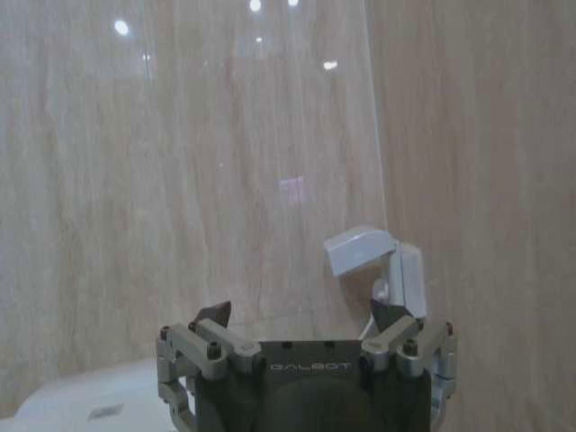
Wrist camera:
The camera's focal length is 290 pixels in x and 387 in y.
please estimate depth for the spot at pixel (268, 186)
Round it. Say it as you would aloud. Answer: sixty-one centimetres
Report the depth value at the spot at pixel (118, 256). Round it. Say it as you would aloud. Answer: sixty-one centimetres
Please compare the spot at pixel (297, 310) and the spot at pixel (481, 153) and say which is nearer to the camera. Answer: the spot at pixel (481, 153)
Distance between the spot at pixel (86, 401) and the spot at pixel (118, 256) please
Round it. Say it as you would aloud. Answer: twenty-six centimetres
